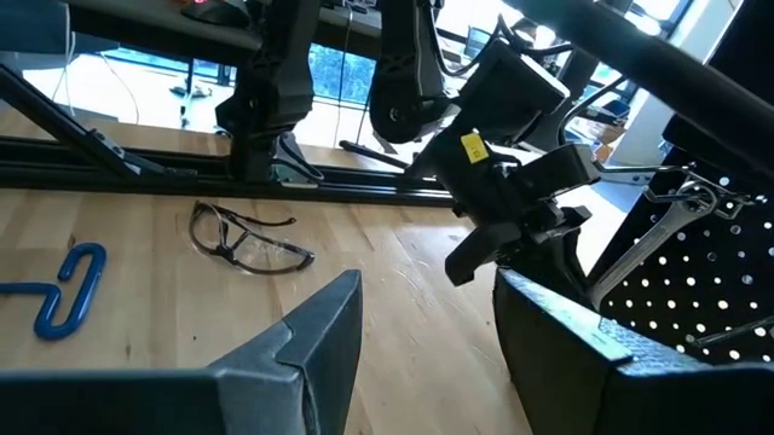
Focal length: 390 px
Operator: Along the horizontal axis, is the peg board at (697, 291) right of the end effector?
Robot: Yes.
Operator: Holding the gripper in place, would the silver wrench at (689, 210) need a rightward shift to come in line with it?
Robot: No.
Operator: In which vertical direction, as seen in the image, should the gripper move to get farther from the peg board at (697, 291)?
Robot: Up.
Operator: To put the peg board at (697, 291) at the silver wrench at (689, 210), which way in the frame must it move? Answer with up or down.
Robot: Up.
